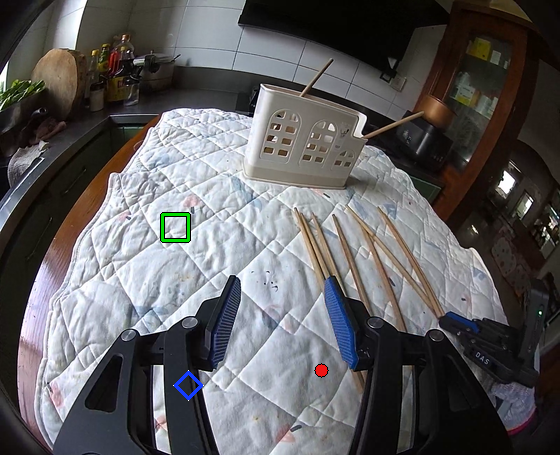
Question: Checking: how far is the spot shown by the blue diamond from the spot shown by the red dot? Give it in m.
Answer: 0.150 m

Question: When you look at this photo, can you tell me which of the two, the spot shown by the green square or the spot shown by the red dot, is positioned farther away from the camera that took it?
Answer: The spot shown by the green square

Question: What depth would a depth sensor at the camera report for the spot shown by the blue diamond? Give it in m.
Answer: 0.045 m

